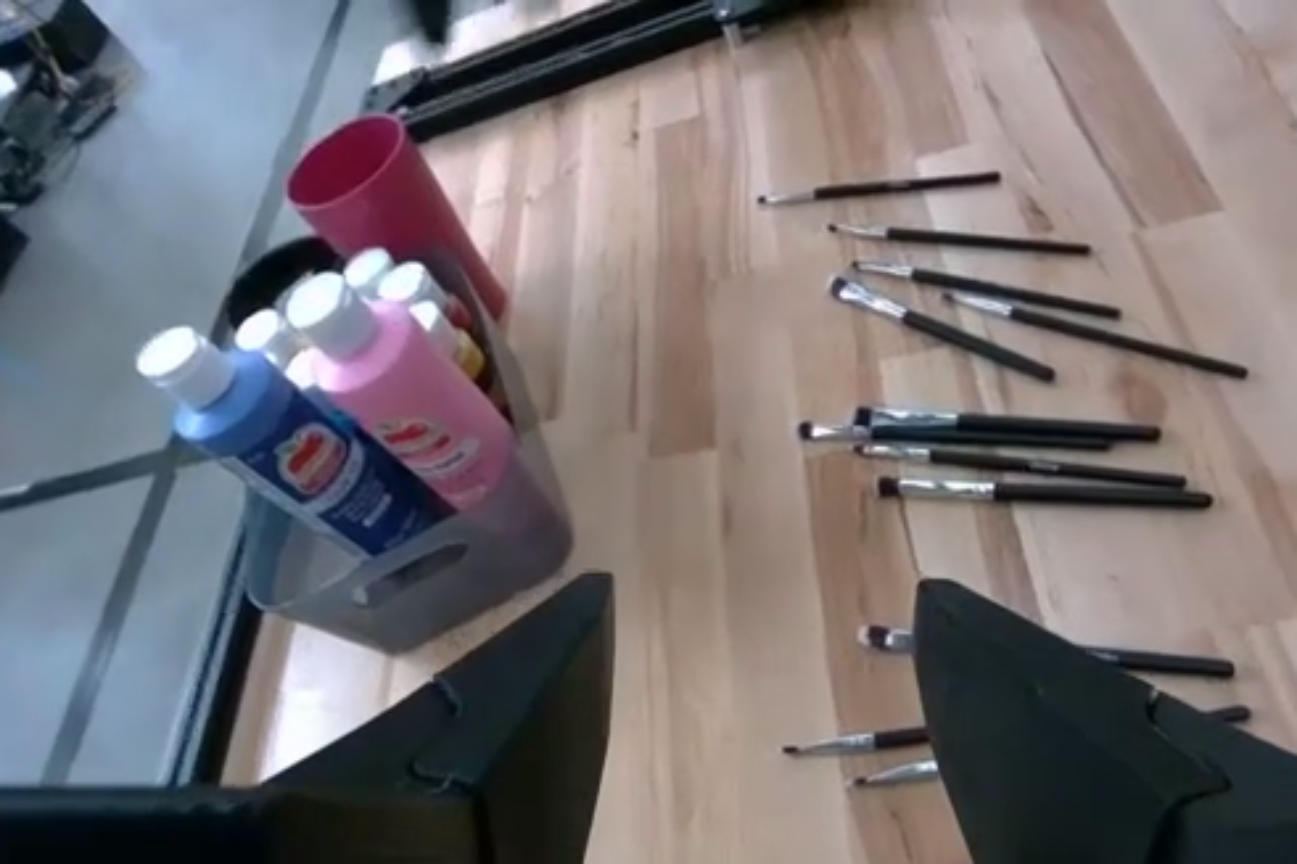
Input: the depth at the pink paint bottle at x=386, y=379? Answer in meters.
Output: 0.348 m.
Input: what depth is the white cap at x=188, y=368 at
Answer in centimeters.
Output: 34.3 cm.
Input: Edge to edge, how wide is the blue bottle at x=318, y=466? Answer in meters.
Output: 0.041 m.
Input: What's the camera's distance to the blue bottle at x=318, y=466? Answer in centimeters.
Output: 36.0 cm.
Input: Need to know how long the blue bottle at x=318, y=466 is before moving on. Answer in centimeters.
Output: 13.2 cm.
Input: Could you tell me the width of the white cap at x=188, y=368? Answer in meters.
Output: 0.028 m.
